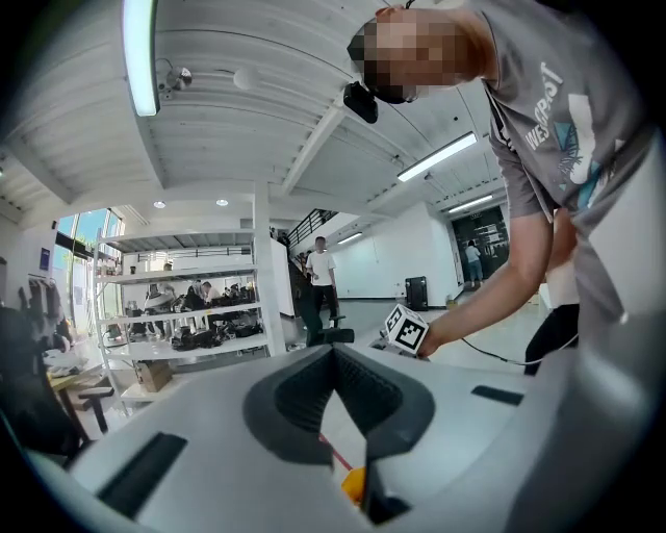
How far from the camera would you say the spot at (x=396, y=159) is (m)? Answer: Looks like 2.35 metres.
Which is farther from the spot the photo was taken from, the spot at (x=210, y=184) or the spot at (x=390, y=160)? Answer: Farther: the spot at (x=390, y=160)
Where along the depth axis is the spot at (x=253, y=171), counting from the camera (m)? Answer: Somewhere near 2.15 metres.
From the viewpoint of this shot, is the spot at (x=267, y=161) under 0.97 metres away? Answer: No.
